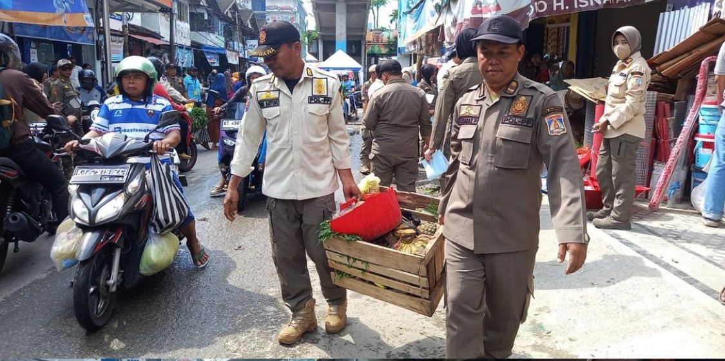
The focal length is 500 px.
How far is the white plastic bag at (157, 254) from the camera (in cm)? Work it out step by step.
Edge pixels: (167, 232), (151, 275)
Actual span ≈ 33.8 cm
Span in pixels = sqrt((167 - 151)^2 + (275 - 232)^2) = 46 px
Distance = focal length * actual span / span in pixels = 500 * 33.8 / 46 = 367.4 cm
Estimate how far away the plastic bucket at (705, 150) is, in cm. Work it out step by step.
Edge pixels: (702, 135), (700, 169)
Actual span ≈ 37.2 cm
Span in pixels = sqrt((702 - 700)^2 + (169 - 135)^2) = 34 px
Distance = focal length * actual span / span in pixels = 500 * 37.2 / 34 = 547.1 cm
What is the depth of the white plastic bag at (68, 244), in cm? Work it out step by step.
Edge pixels: (69, 217), (58, 270)
Actual span ≈ 37.4 cm
Span in pixels = sqrt((69 - 58)^2 + (270 - 217)^2) = 54 px
Distance = focal length * actual span / span in pixels = 500 * 37.4 / 54 = 346.3 cm
